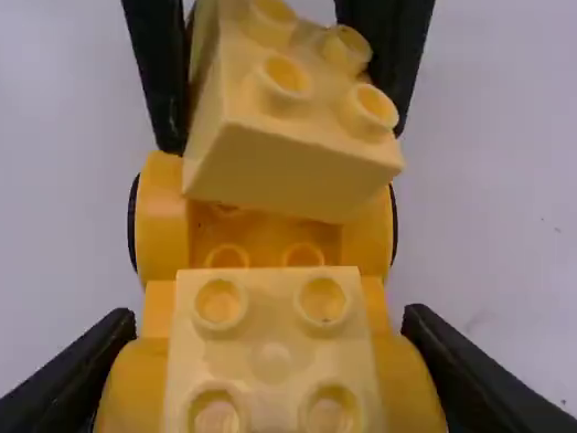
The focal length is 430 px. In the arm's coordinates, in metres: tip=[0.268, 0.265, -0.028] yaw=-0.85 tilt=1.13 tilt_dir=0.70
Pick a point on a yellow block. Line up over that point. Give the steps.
Yellow block: pixel (291, 171)
Spot straight below the gripper: (273, 331)
Error right in the picture ≈ 0.001 m
Error up in the picture ≈ 0.012 m
Picture right, in the arm's axes = (cos(yaw), sin(yaw)) = (cos(-0.85), sin(-0.85)) = (0.660, -0.751)
Picture up, in the arm's axes = (-sin(yaw), cos(yaw)) = (0.751, 0.660)
Move = error right × picture right + error up × picture up = 0.001 × (0.660, -0.751) + 0.012 × (0.751, 0.660) = (0.010, 0.007) m
Goal = tip + move = (0.268, 0.265) + (0.010, 0.007) = (0.278, 0.272) m
Distance to move = √(0.010² + 0.007²) = 0.012 m
Lined up already (within 0.02 m)? 0.012 < 0.02, so yes
